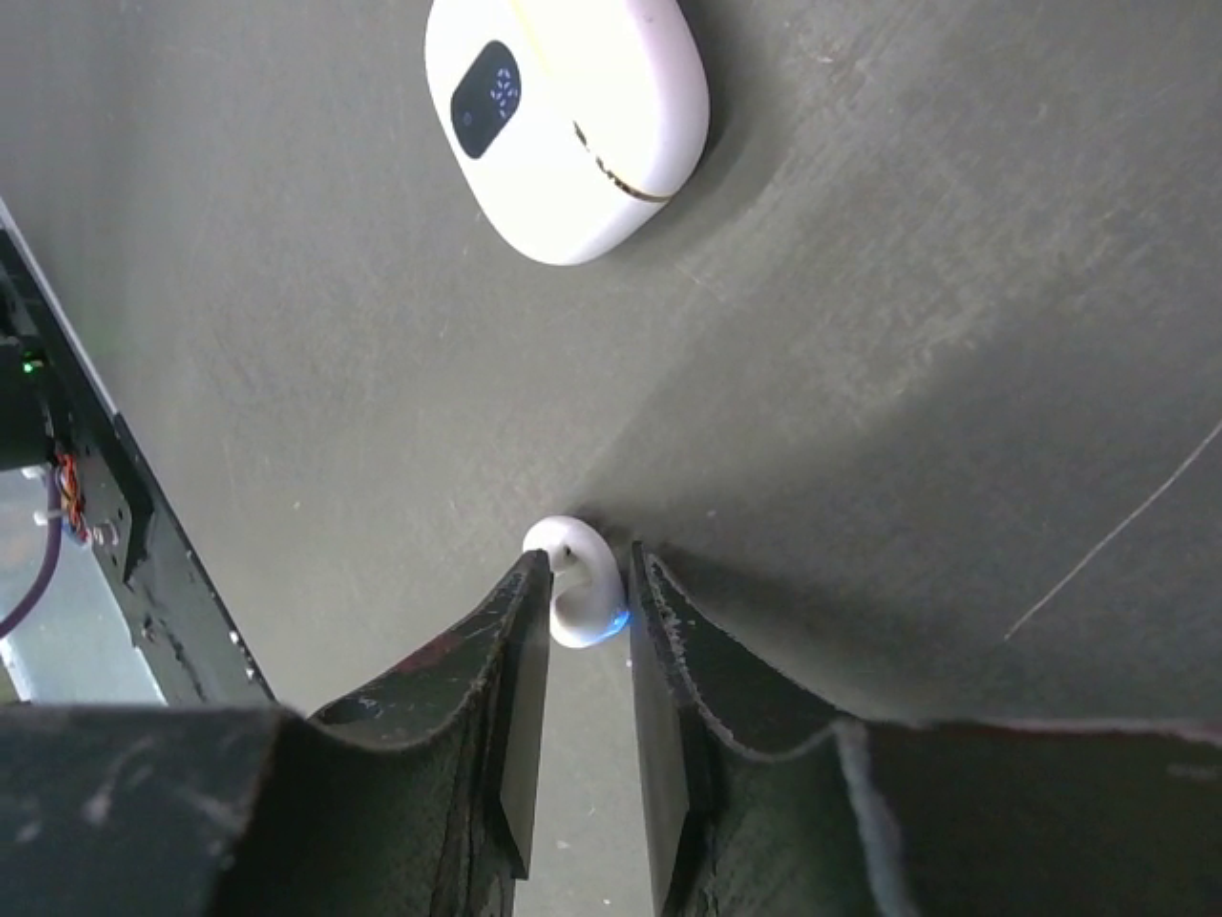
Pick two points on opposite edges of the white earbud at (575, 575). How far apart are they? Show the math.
Actual size ≈ 2.7 cm
Endpoints: (556, 516), (598, 643)
Size in pixels = √((598 - 556)² + (643 - 516)²) = 134 px
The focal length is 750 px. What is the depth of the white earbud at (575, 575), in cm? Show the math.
Distance from the camera = focal length · actual size / size in pixels = 750 · 2.7 / 134 = 15.1 cm
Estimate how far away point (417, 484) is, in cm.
19.9
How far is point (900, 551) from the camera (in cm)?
11.6
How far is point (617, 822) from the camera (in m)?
0.178
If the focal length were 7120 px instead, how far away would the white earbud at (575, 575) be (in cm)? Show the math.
Distance from the camera = focal length · actual size / size in pixels = 7120 · 2.7 / 134 = 143.5 cm
